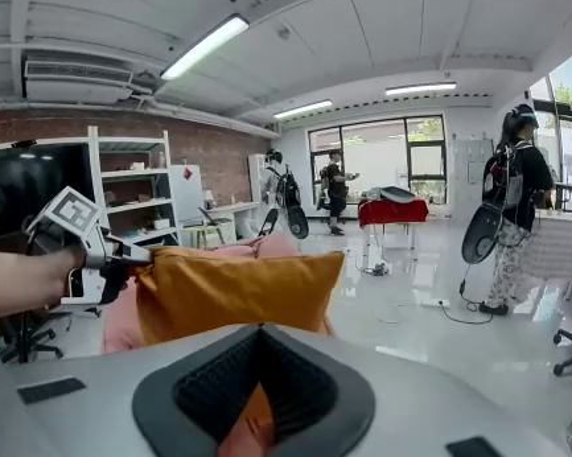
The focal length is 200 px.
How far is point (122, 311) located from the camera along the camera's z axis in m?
0.43

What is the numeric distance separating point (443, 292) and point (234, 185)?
4.18m

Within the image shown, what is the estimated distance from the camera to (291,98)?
10.753ft

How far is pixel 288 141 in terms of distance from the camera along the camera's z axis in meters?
5.00

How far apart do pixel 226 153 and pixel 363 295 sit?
388.5 cm

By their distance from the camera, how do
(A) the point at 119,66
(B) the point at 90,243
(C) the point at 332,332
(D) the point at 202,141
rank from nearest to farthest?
(B) the point at 90,243, (C) the point at 332,332, (A) the point at 119,66, (D) the point at 202,141

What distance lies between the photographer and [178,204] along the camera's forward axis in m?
2.63

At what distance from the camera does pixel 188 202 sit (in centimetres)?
277.3

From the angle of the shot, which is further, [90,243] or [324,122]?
[324,122]

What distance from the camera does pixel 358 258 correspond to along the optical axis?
2.70 m

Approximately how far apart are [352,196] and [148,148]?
4.35 metres

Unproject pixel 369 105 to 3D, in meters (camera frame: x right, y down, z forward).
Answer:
(1.974, -2.823, 4.112)

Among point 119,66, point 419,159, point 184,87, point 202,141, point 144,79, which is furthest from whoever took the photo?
point 419,159

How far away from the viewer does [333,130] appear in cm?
461.3

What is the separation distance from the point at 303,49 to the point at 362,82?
1.20 m

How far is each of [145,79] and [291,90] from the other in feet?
7.83

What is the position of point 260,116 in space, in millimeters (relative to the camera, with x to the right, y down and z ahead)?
(-555, -2680, 4417)

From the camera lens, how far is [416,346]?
3.685 ft

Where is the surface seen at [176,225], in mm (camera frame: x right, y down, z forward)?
(-1537, -46, 2569)

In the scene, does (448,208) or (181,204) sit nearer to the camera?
(181,204)

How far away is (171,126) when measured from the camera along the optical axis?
116.75 inches

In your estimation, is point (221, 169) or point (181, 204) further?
point (221, 169)

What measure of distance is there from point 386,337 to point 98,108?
405.3cm
